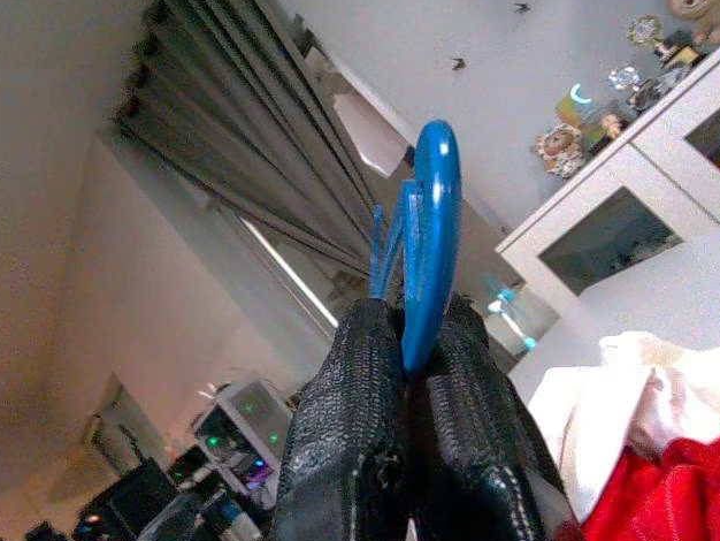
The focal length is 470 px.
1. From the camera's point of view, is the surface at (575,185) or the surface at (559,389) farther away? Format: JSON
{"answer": "surface at (575,185)"}
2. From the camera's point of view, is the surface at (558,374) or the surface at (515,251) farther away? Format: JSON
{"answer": "surface at (515,251)"}
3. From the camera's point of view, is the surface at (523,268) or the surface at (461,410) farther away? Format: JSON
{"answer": "surface at (523,268)"}
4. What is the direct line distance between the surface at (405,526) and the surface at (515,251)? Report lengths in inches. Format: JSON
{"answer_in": 44.9}
